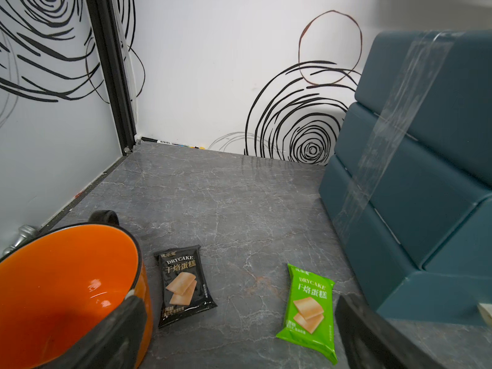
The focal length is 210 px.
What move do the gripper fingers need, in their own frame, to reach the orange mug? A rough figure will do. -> Left by 14 cm, then down by 6 cm, then forward by 4 cm
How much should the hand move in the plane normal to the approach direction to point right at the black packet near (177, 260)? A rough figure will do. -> Left by 7 cm, then down by 8 cm
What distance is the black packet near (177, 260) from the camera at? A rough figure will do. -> 22 cm
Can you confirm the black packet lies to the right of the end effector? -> Nope
